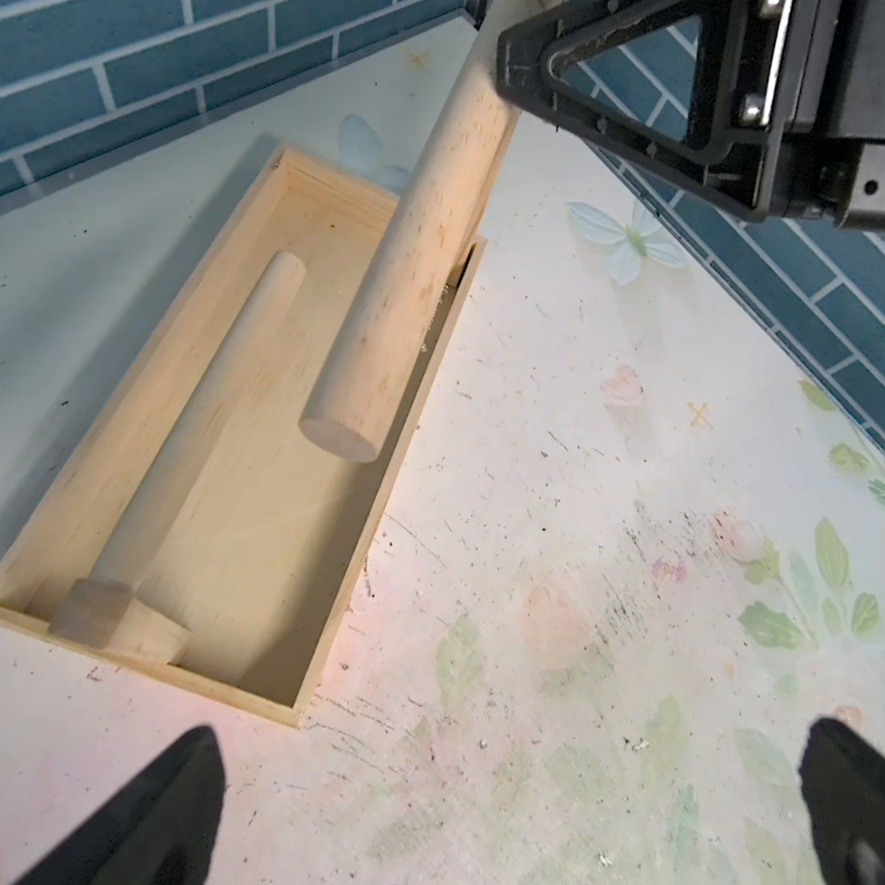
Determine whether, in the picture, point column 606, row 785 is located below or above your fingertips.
In the picture, point column 606, row 785 is below the fingertips.
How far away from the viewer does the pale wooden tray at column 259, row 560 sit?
The pale wooden tray at column 259, row 560 sits about 328 millimeters away.
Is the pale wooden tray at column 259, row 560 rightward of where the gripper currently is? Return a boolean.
False
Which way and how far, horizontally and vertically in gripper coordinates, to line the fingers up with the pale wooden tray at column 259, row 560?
The sideways and vertical offset from the gripper's axis to the pale wooden tray at column 259, row 560 is 140 millimeters to the left and 137 millimeters down.
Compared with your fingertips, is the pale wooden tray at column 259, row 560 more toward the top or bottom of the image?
The pale wooden tray at column 259, row 560 is closer to the top edge than the fingertips.
